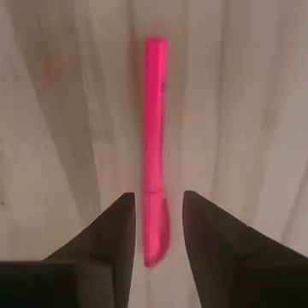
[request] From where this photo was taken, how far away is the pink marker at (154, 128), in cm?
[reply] approx. 13.4cm
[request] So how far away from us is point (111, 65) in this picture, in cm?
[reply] approx. 12.3cm
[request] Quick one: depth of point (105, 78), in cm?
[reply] approx. 12.5cm
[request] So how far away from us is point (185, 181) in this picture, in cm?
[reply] approx. 16.0cm
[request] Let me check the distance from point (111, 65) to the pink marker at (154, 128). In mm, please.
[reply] approx. 35mm
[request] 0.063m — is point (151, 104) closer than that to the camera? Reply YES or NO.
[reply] NO
